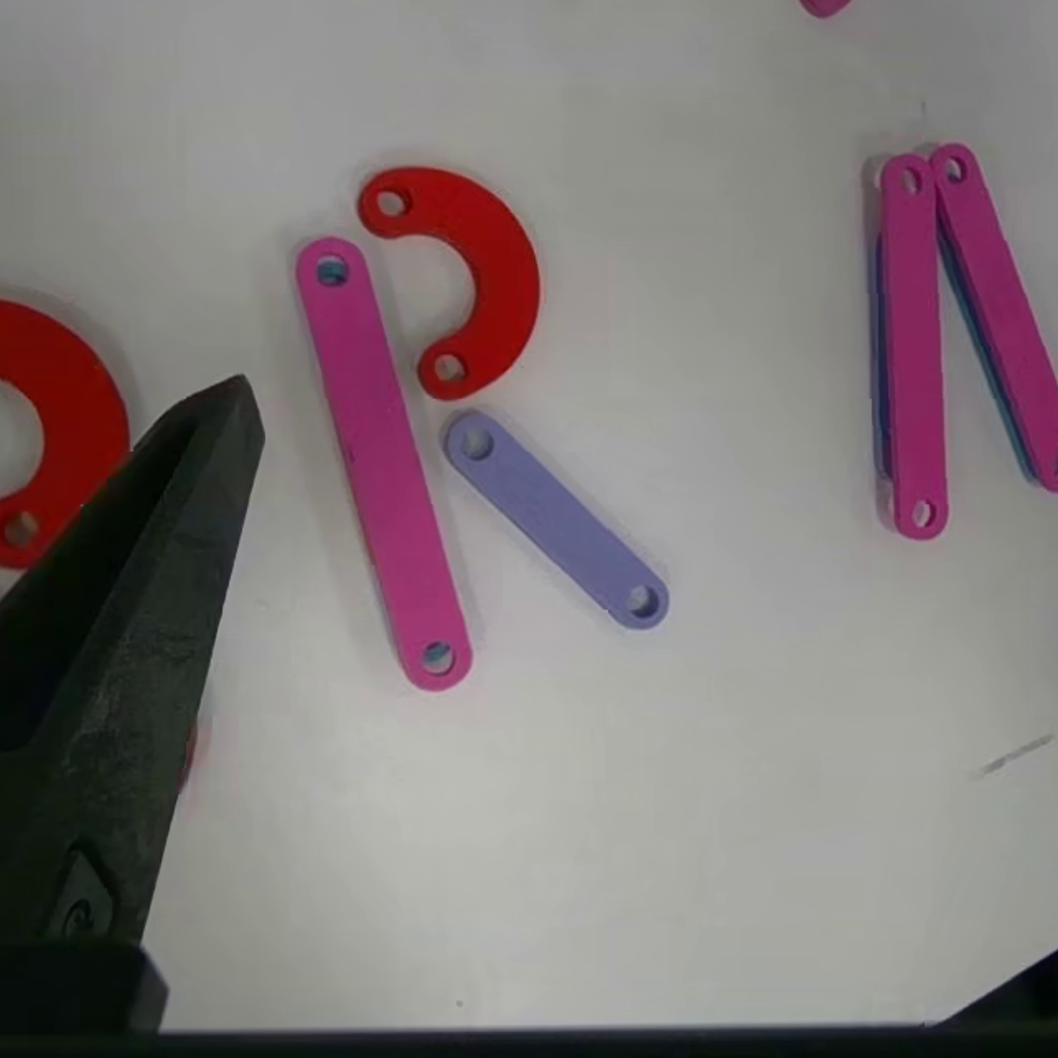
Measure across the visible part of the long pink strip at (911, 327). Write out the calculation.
Real size ≈ 13.0 cm
Opposite edges: (905, 155), (919, 537)
Size in the image = √((919 - 905)² + (537 - 155)²) = 382 px
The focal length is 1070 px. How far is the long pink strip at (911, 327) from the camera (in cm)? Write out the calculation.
Depth = focal length × real size / size in the image = 1070 × 13.0 / 382 = 36.4 cm
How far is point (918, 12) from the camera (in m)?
0.376
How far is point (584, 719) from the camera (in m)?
0.327
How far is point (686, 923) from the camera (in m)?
0.335
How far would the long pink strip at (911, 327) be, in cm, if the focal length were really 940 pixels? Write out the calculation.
Depth = focal length × real size / size in the image = 940 × 13.0 / 382 = 32.0 cm
